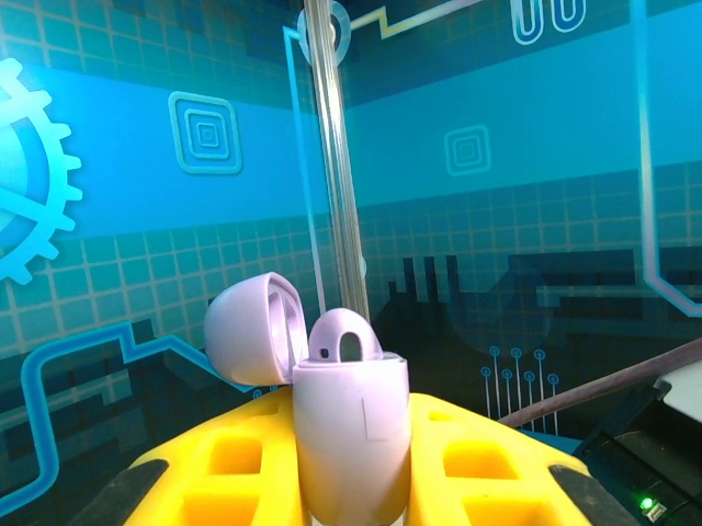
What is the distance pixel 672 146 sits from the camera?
0.549 meters

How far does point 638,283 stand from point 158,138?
691 millimetres

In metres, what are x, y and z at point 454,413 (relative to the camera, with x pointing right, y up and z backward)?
(0.018, -0.027, -0.076)

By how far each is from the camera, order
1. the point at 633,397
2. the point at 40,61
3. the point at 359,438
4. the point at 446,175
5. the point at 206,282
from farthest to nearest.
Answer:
the point at 446,175 > the point at 206,282 > the point at 40,61 > the point at 633,397 > the point at 359,438

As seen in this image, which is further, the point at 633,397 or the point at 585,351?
the point at 585,351

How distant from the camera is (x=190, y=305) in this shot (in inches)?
23.35

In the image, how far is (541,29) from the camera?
61.3 centimetres

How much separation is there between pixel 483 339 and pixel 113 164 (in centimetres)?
62.0

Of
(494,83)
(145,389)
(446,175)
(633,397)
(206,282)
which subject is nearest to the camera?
(633,397)

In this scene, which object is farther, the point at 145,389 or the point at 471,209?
the point at 471,209

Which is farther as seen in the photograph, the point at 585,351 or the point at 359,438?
the point at 585,351

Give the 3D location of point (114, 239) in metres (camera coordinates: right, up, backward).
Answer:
(-0.288, 0.028, -0.517)

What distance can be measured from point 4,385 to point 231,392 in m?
0.285

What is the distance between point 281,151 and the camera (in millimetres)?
750

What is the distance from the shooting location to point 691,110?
533 mm

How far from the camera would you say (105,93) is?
0.516 m

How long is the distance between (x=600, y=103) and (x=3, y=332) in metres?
0.771

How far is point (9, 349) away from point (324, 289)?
1.619ft

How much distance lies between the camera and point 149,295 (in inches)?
21.57

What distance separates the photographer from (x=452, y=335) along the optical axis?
0.773 meters

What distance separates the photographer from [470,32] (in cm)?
66.9

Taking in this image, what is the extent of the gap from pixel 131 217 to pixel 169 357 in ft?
0.620

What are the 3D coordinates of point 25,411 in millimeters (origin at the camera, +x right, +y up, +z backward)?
(-335, -154, -434)
